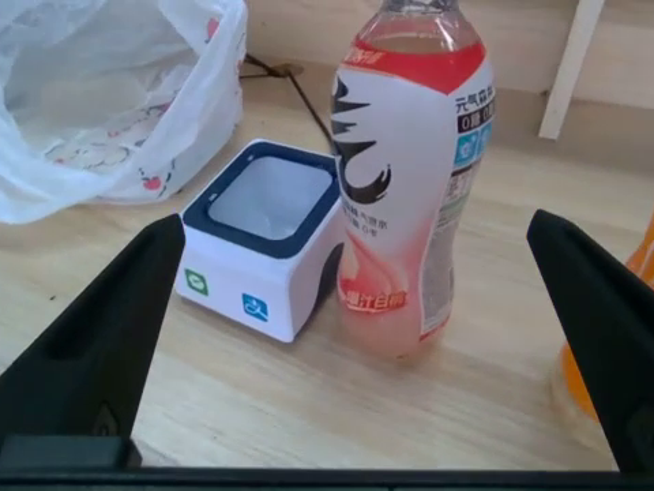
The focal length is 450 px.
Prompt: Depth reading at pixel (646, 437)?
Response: about 79 millimeters

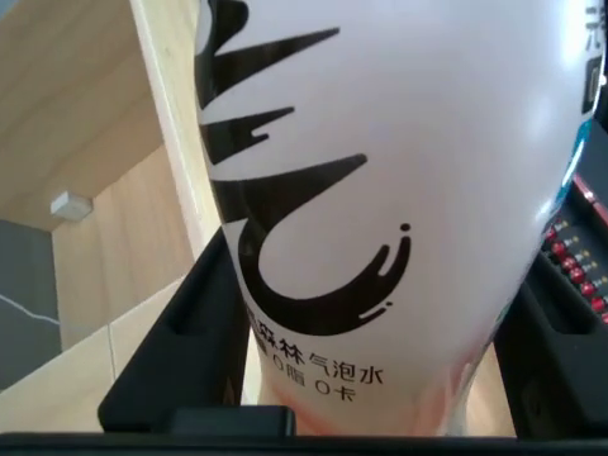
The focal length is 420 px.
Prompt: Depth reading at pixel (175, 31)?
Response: about 678 millimeters

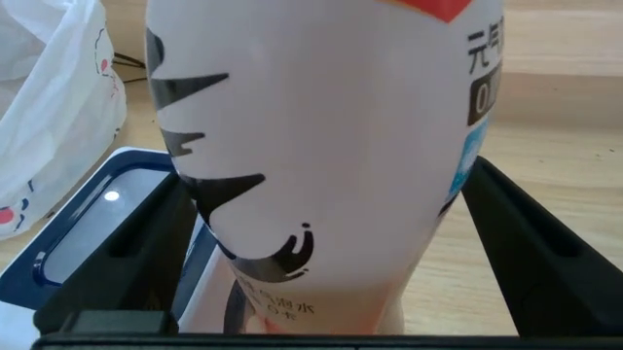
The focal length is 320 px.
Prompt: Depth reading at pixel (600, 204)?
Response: about 238 millimeters

